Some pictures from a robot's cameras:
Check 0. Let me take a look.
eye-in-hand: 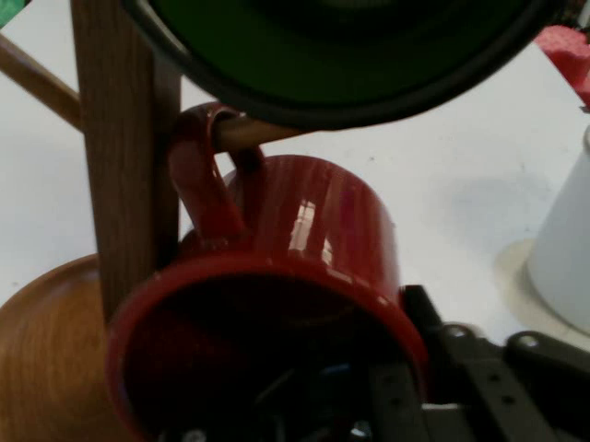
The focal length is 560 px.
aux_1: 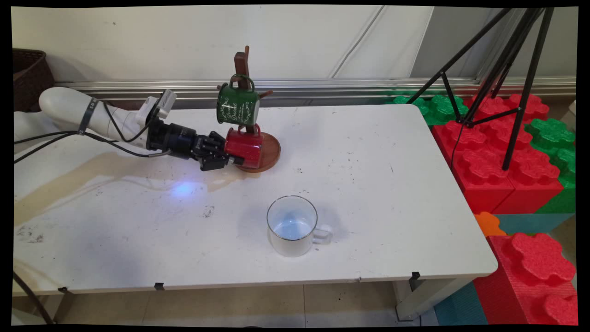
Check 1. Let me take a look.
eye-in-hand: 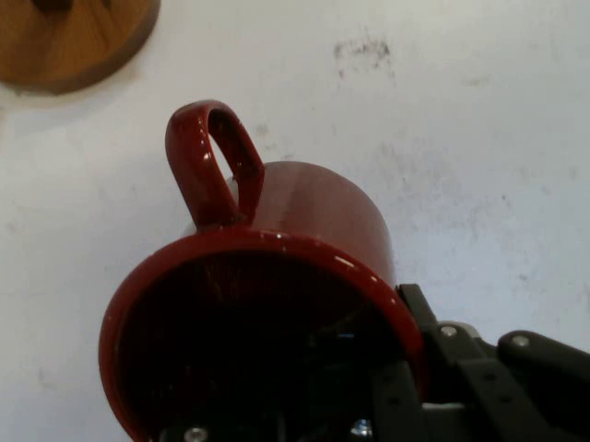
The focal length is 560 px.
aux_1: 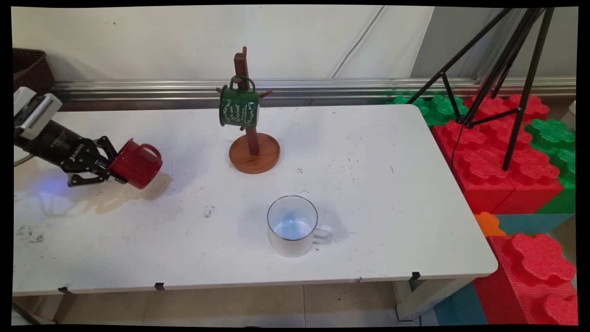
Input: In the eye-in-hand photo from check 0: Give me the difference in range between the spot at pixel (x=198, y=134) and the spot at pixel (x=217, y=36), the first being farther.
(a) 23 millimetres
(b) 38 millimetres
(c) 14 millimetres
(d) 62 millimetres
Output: b
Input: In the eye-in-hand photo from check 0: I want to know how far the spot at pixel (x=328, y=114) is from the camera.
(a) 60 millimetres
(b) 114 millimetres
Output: b
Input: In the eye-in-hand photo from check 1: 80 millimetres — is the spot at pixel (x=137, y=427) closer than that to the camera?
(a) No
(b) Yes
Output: a
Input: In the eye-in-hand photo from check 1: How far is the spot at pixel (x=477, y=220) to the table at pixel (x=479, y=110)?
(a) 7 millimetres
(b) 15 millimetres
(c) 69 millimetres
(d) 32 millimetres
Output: c
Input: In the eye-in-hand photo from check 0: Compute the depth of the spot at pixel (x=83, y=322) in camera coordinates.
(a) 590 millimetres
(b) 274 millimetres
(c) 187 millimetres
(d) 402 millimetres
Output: b
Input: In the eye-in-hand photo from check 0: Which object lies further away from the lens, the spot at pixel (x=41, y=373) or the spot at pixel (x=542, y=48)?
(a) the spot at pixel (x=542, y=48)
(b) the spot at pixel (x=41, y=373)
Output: a
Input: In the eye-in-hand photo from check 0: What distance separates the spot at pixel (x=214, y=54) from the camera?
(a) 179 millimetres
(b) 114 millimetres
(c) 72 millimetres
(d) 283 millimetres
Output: b
